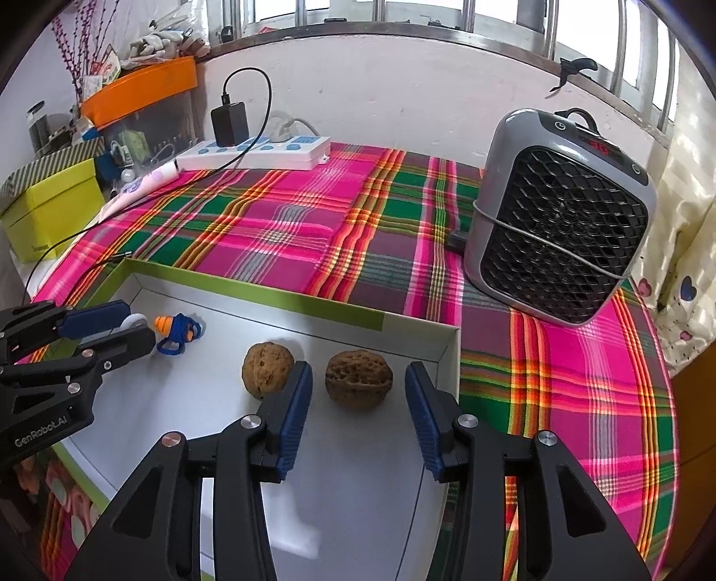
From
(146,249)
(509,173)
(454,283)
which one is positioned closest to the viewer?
(509,173)

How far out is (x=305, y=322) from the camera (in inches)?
5.94

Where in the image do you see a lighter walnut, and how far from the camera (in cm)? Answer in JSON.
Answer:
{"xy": [267, 369], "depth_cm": 12.5}

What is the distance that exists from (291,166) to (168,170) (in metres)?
0.198

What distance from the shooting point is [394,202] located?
0.266m

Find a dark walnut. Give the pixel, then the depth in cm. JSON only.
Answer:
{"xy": [358, 380], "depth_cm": 12.0}

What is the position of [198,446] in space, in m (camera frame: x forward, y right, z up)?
(0.067, -0.049, -0.046)

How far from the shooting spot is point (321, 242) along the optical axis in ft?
0.717

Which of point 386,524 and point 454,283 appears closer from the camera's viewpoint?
point 386,524

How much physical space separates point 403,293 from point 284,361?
0.095 meters

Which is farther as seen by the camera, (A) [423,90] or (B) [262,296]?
(A) [423,90]

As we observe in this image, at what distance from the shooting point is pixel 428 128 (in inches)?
14.96

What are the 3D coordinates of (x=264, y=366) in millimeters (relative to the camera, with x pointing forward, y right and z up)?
(125, -44, -32)

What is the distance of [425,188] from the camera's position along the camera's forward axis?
0.955 ft

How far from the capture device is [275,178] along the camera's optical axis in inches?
11.84

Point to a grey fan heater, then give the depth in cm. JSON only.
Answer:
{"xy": [560, 224], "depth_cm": 11.8}

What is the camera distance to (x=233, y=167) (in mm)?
331

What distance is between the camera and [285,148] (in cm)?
31.0

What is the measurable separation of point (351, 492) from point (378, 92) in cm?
49.8

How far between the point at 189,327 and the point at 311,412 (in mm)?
94

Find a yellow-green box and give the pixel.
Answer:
[49, 206]
